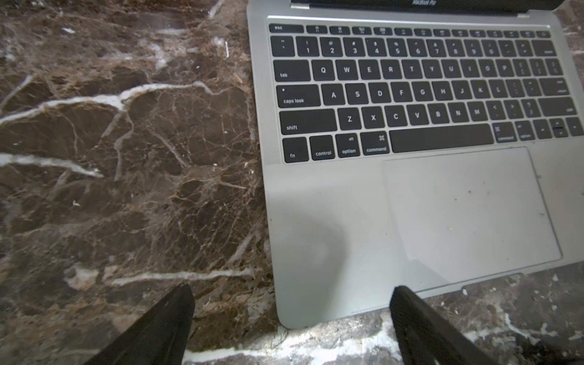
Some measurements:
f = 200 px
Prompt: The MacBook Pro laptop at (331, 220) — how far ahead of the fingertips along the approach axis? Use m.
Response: Approximately 0.047 m.

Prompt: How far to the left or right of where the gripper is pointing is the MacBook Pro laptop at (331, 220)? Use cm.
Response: Right by 2.8 cm.

